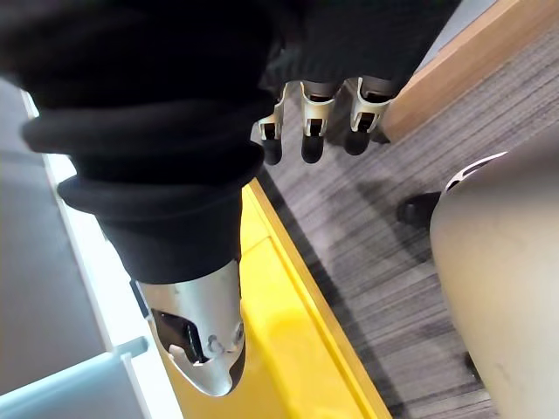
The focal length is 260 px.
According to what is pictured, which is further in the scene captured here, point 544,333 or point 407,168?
point 407,168

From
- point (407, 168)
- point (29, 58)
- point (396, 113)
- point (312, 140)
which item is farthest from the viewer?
point (407, 168)

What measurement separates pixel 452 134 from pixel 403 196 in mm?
153

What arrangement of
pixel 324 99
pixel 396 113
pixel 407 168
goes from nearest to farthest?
pixel 324 99 → pixel 396 113 → pixel 407 168

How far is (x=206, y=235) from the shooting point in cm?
5.6

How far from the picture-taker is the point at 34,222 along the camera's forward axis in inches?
34.24

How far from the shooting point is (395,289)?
1.992 ft

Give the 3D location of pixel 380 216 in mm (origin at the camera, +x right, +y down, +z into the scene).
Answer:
(252, -7, 622)

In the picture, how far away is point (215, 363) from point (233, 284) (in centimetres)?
2.3

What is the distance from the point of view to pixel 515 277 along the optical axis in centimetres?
9.0

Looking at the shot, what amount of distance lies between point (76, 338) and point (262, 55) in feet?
3.420

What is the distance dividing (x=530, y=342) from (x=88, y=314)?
3.522 feet

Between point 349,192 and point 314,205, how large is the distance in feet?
0.316

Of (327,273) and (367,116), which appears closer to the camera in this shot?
(367,116)

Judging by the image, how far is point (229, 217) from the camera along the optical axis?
0.061 meters

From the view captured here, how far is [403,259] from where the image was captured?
0.599 meters

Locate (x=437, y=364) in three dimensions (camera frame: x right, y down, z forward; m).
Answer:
(0.351, 0.309, 0.567)

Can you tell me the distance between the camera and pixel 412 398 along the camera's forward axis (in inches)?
23.24

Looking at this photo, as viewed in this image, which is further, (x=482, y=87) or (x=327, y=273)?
(x=327, y=273)

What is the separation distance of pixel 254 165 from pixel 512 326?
10.3 cm

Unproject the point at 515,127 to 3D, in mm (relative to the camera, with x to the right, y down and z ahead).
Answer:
(457, -173, 496)

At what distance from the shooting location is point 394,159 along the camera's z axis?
1.984 ft

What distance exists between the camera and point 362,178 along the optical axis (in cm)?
64.2
